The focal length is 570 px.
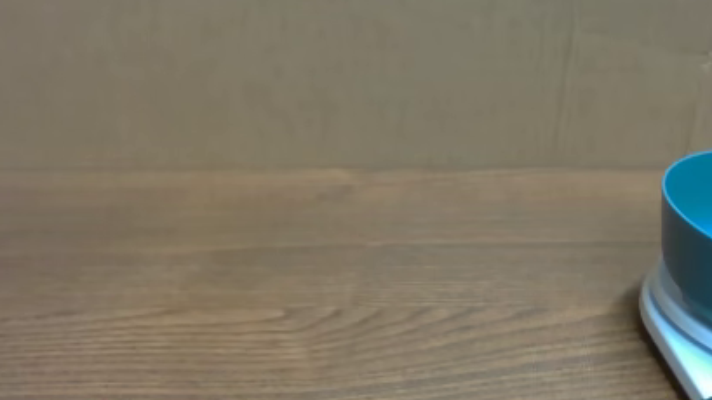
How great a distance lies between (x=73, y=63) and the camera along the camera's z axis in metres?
0.602

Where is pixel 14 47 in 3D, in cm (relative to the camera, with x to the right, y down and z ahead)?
(-33.0, -14.7, 60.0)

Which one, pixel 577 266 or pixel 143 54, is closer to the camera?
pixel 577 266

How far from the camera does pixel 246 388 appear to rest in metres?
0.336

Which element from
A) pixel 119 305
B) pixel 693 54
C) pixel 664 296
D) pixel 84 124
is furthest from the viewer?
pixel 84 124

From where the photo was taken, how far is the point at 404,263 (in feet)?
1.470

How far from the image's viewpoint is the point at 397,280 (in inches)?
16.77

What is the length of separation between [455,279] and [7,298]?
1.079 ft

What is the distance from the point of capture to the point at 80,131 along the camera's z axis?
634mm

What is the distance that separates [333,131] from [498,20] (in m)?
0.201

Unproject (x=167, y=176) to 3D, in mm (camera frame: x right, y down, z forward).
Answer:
(-196, -24, 627)

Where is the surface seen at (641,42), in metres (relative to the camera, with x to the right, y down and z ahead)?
(0.285, -0.158, 0.547)

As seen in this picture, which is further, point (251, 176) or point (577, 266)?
point (251, 176)

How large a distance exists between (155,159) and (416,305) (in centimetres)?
37.4

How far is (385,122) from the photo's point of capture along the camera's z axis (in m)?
0.603

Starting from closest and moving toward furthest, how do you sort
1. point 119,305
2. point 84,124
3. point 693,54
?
1. point 119,305
2. point 693,54
3. point 84,124

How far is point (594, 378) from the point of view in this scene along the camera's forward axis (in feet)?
1.054

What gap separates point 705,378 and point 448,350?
0.490ft

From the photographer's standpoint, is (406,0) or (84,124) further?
(84,124)

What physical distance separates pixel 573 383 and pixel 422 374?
0.298 ft

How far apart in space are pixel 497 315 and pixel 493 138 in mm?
269

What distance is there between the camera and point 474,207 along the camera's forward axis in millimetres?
526

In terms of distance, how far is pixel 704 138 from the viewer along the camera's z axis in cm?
58.2
